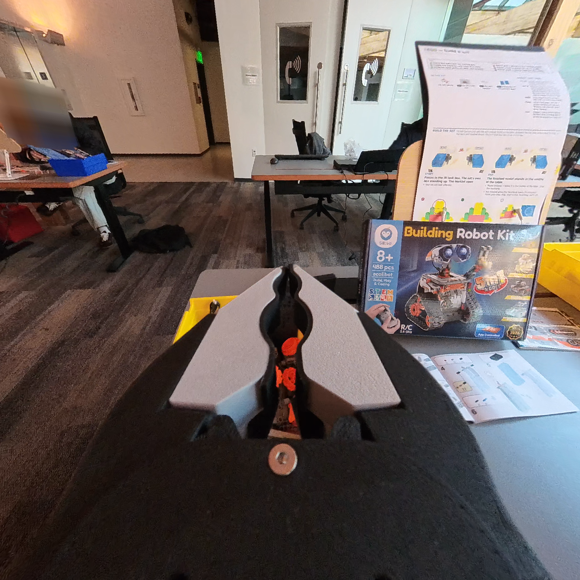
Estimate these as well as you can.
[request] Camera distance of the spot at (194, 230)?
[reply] 2.683 m
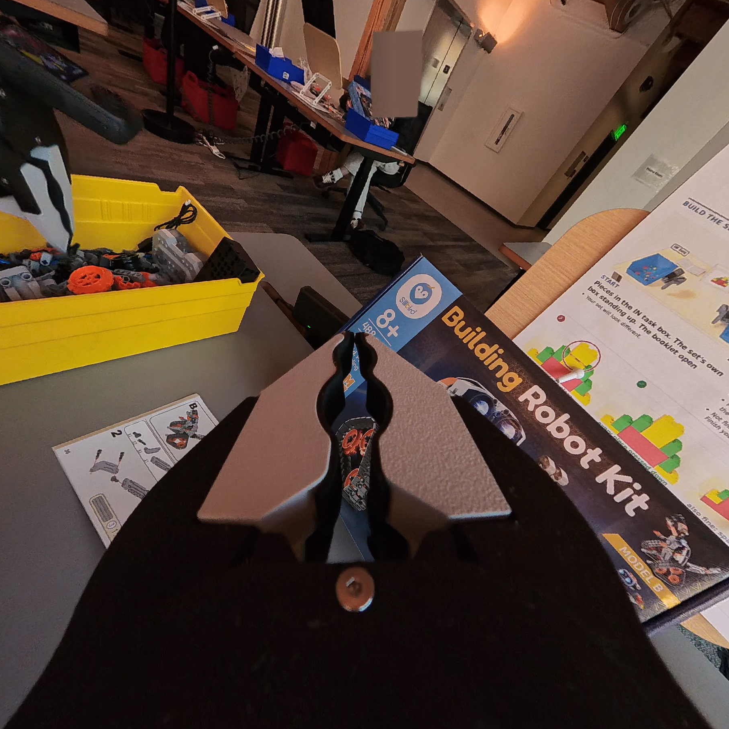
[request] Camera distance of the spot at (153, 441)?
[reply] 0.309 m
